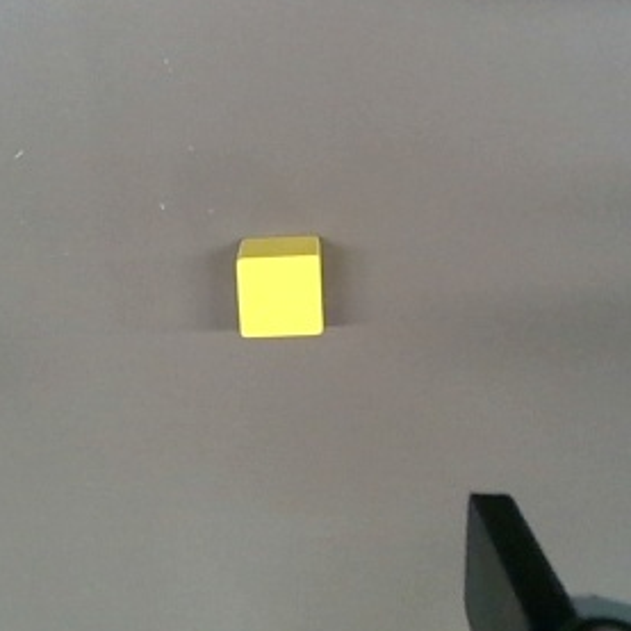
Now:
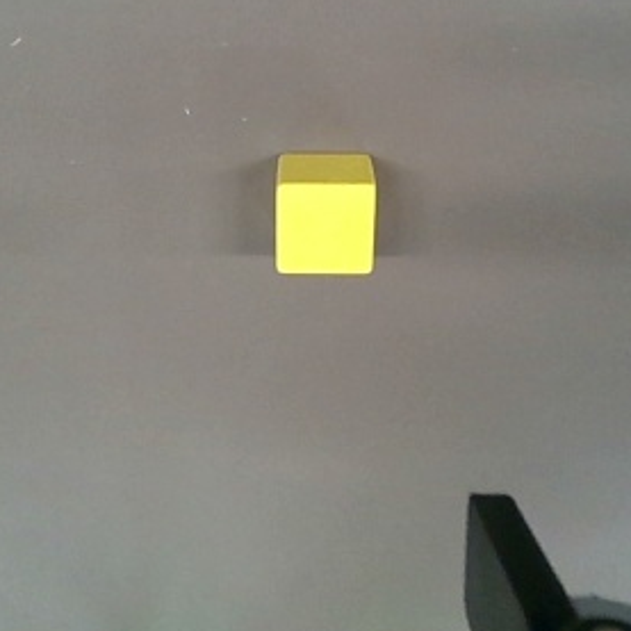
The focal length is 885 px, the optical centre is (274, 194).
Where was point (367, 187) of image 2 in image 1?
[314, 258]
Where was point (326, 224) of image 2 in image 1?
[281, 291]
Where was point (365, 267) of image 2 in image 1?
[317, 328]
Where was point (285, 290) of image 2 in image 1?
[252, 356]
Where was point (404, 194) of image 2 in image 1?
[351, 270]
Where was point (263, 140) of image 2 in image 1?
[227, 227]
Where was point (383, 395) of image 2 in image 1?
[348, 455]
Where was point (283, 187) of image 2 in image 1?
[242, 262]
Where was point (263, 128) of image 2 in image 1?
[227, 218]
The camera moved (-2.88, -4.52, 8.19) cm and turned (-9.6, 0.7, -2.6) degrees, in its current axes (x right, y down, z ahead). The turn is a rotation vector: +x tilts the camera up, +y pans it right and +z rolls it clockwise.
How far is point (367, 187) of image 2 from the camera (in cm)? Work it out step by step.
In image 1: (314, 258)
Lens distortion: small
With the camera's turn undone = (314, 258) rotated by (9.6, -0.7, 2.6) degrees = (304, 111)
Disparity in y = 111 - 187 = -76 px
Pixels from centre = 111 - 194 = -83 px
Depth = (focal length × move down - pixels from centre × move ahead) / disparity = (885 × (-4.52) - (-83) × 8.19) / (-76) = (-4000.2 - (-679.77)) / (-76) = -3320.43 / (-76) = 43.7 cm
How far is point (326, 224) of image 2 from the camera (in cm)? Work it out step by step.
In image 1: (281, 291)
Lens distortion: small
With the camera's turn undone = (281, 291) rotated by (9.6, -0.7, 2.6) degrees = (269, 142)
Disparity in y = 142 - 224 = -82 px
Pixels from centre = 142 - 194 = -52 px
Depth = (focal length × move down - pixels from centre × move ahead) / disparity = (885 × (-4.52) - (-52) × 8.19) / (-82) = (-4000.2 - (-425.88)) / (-82) = -3574.32 / (-82) = 43.6 cm
